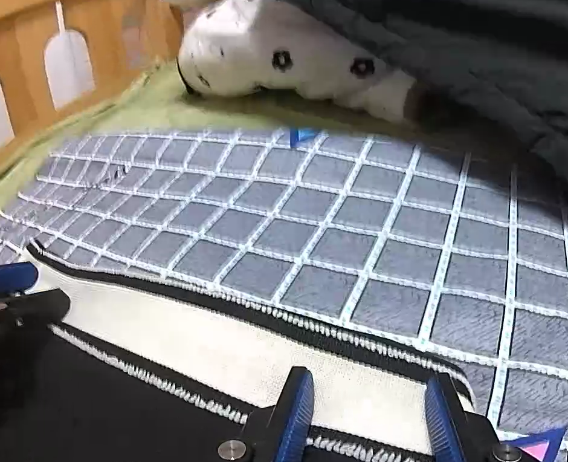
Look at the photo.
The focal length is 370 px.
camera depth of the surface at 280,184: 0.305 m
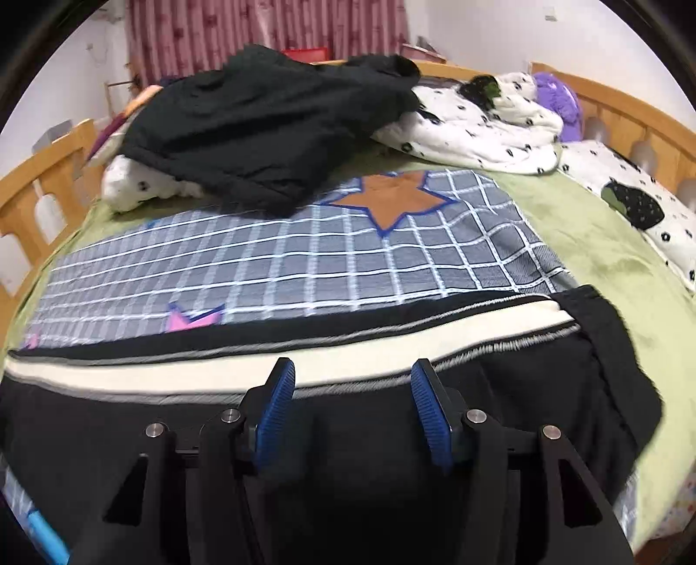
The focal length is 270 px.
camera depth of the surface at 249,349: 0.198 m
